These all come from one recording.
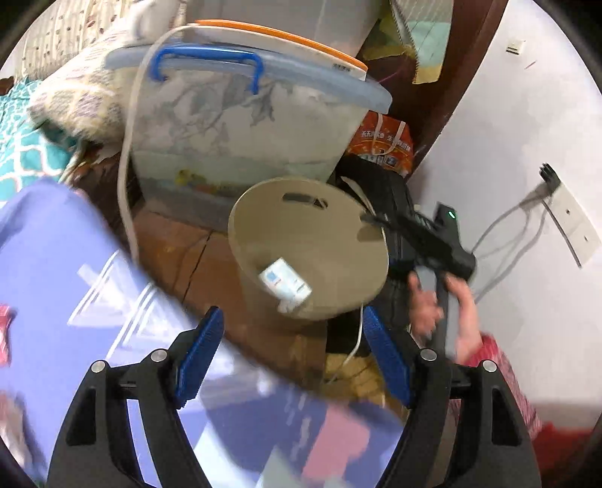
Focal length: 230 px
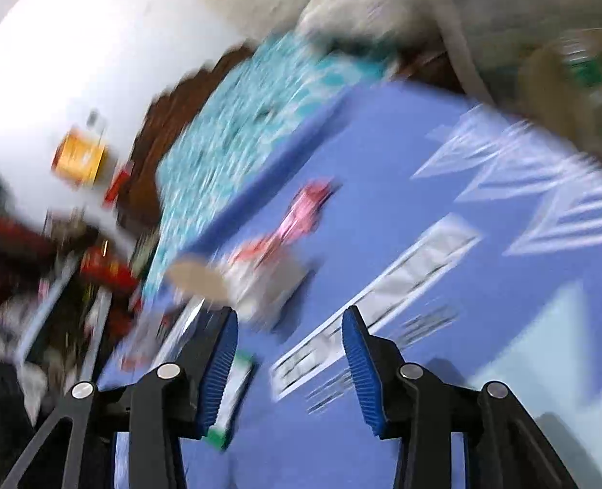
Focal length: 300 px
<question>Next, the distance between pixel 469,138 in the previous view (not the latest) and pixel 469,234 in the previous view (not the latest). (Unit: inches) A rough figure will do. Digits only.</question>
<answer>15</answer>
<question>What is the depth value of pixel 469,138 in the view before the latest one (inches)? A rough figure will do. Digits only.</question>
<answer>25</answer>
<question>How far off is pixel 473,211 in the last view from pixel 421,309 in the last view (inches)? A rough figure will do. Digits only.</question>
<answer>3</answer>
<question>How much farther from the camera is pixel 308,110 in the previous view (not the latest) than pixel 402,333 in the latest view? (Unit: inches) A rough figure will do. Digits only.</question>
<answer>3</answer>
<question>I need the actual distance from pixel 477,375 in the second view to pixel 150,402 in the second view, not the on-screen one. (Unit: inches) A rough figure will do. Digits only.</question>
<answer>6</answer>
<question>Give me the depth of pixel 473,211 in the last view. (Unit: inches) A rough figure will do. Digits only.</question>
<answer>7</answer>
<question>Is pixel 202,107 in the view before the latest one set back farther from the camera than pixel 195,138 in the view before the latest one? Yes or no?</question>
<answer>no</answer>
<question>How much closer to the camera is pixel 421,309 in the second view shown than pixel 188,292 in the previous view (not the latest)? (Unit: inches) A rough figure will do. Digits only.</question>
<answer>10</answer>
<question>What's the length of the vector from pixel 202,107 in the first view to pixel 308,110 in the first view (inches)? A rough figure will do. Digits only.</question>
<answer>6</answer>
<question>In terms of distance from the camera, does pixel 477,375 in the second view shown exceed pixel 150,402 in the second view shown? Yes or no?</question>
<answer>yes</answer>
